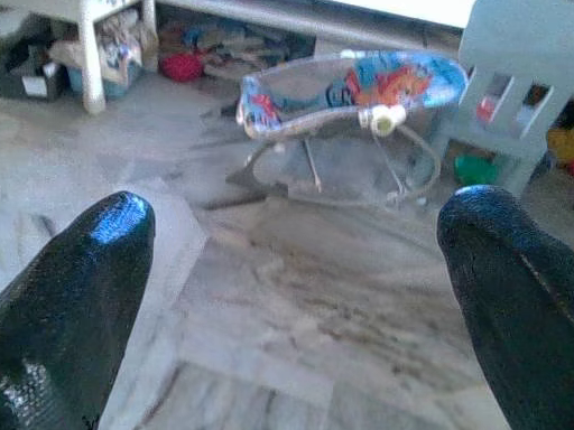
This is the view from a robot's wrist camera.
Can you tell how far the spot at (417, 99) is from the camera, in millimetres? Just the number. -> 1287
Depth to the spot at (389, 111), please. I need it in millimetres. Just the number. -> 1189
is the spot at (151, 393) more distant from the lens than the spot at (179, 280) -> Nope
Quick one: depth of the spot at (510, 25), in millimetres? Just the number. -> 1052
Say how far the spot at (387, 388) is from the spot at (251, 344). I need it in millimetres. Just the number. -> 287
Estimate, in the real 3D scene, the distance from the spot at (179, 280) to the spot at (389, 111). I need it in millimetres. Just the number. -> 679
